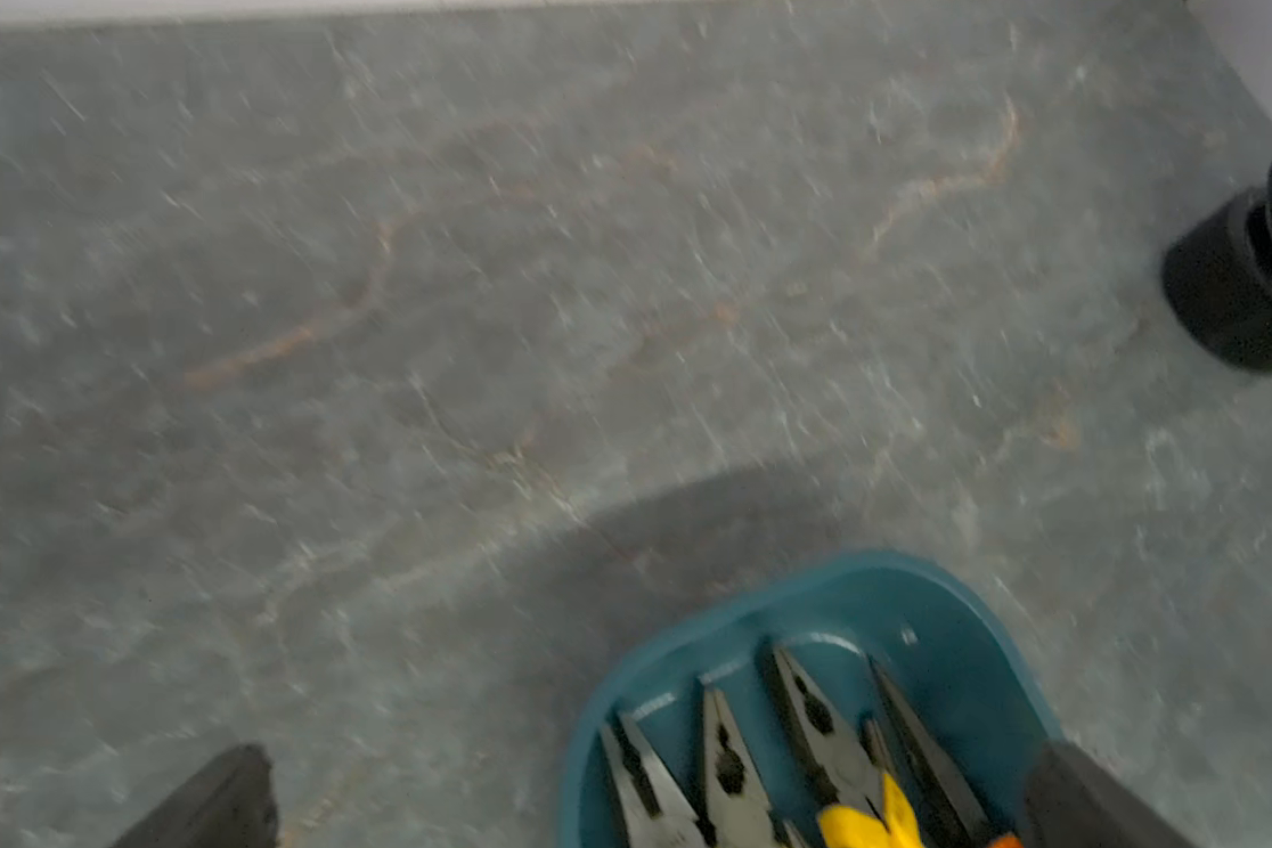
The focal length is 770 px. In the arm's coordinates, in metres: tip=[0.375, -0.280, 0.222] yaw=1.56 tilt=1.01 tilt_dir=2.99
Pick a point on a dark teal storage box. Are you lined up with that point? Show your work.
Dark teal storage box: pixel (891, 608)
Where the gripper would land if it went straight down: (506, 816)
Error right in the picture ≈ 0.133 m
Error up in the picture ≈ 0.062 m
Picture right, in the arm's axes = (cos(yaw), sin(yaw)) = (cos(1.56), sin(1.56)) = (0.011, 1.000)
Picture up, in the arm's axes = (-sin(yaw), cos(yaw)) = (-1.000, 0.011)
Move = error right × picture right + error up × picture up = 0.133 × (0.011, 1.000) + 0.062 × (-1.000, 0.011) = (-0.061, 0.134) m
Target = tip + move = (0.375, -0.280) + (-0.061, 0.134) = (0.314, -0.146) m
Distance to move = √((-0.061)² + 0.134²) = 0.147 m
Lined up (within 0.02 m)? 0.147 ≥ 0.02, so no
